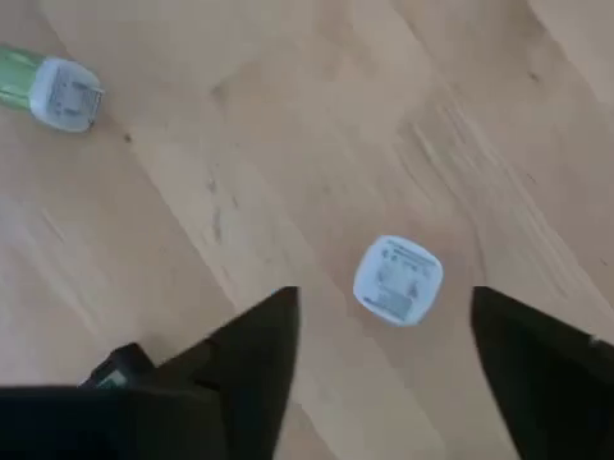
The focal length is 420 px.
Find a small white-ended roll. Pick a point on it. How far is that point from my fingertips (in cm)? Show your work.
Where the fingertips would meet: pixel (384, 306), depth ~ 10.9 cm
Small white-ended roll: pixel (398, 280), depth ~ 15.2 cm
Ahead = object depth - fingertip depth = 15.2 - 10.9 = 4.3 cm
Right of the fingertips ~ 0.9 cm
Down from the fingertips ~ -0.2 cm
Distance = sqrt(ahead**2 + right**2 + down**2) = sqrt(4.3**2 + 0.9**2 + (-0.2)**2) = 4.4 cm
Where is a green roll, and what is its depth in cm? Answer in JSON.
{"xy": [10, 76], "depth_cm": 16.2}
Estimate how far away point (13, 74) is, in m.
0.162
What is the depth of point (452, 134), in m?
0.175
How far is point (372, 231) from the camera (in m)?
0.180
